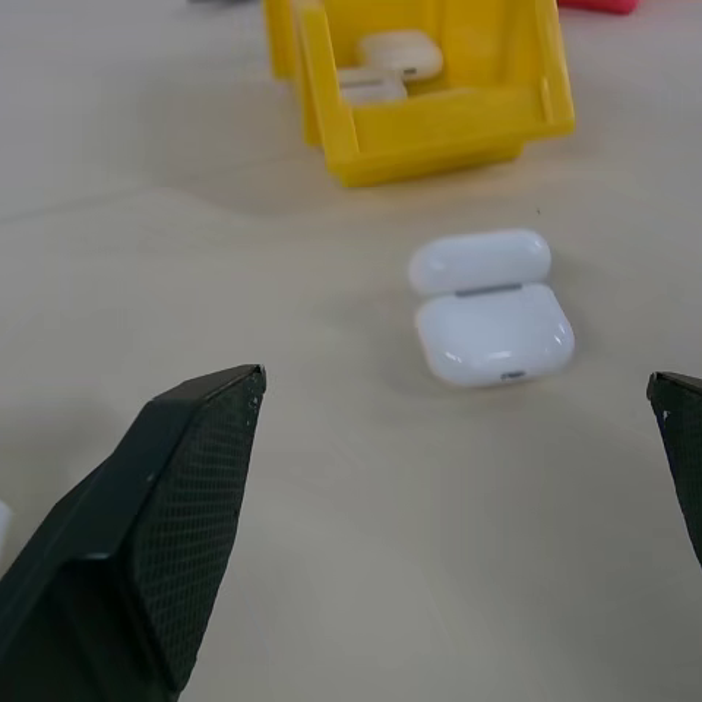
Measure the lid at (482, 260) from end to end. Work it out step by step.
True span ≈ 4.9 cm
Edge pixels: (410, 270), (549, 252)
Span in pixels = sqrt((549 - 410)^2 + (270 - 252)^2) = 140 px
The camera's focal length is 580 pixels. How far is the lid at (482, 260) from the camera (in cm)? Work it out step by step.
Depth = focal length * true span / span in pixels = 580 * 4.9 / 140 = 20.3 cm
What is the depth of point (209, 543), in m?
0.07
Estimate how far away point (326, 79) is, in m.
0.23
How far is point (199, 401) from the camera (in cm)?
7.5
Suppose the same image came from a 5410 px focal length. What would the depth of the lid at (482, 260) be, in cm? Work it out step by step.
Depth = focal length * true span / span in pixels = 5410 * 4.9 / 140 = 189.4 cm
